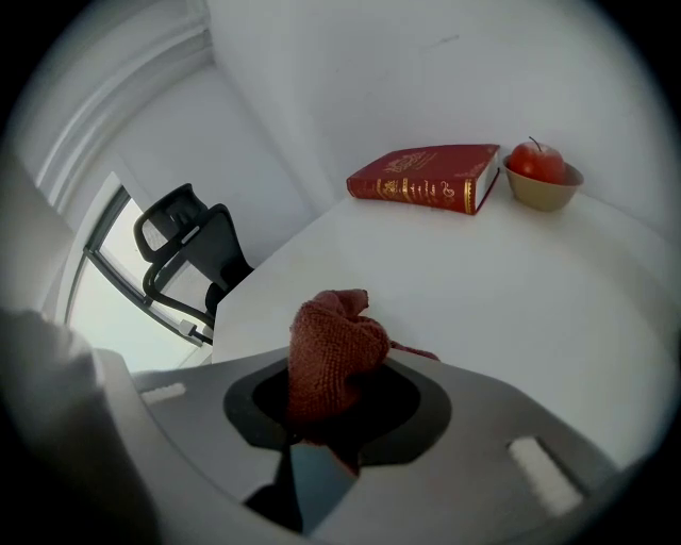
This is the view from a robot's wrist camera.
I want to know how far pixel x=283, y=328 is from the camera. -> 7.8in
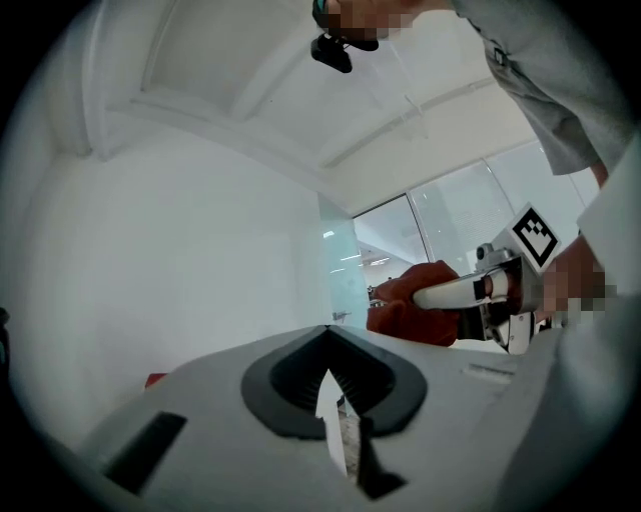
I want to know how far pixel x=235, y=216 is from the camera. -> 41.5in
